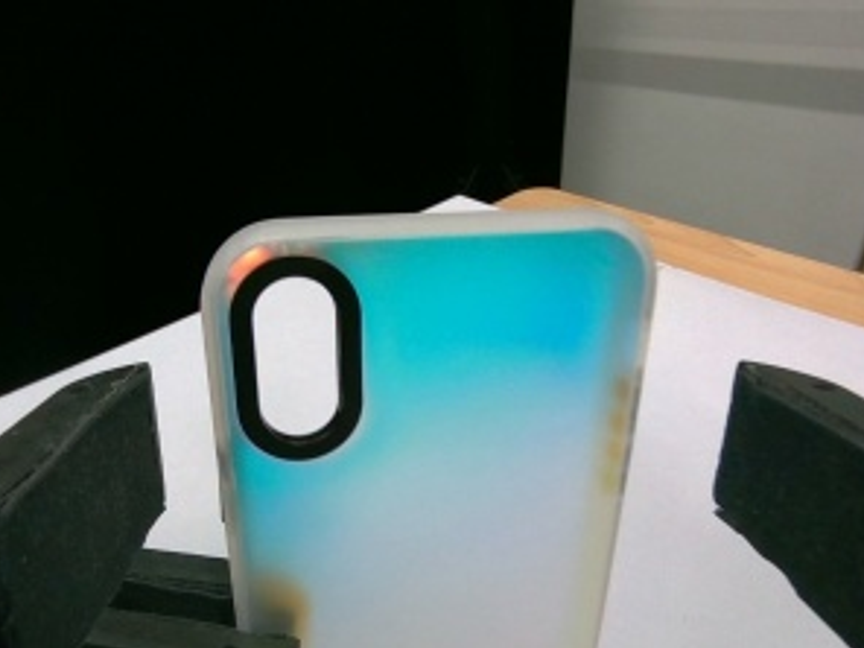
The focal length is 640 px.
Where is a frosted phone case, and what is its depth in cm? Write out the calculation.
Location: (421, 518)
Opposite edges: (220, 455), (626, 455)
Size in the image = 626 − 220 = 406 px
Physical size ≈ 6.6 cm
Depth = focal length × physical size ÷ size in the image = 640 × 6.6 ÷ 406 = 10.4 cm
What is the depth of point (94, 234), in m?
0.95
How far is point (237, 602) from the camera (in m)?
0.11
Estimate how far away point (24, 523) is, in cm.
6.4
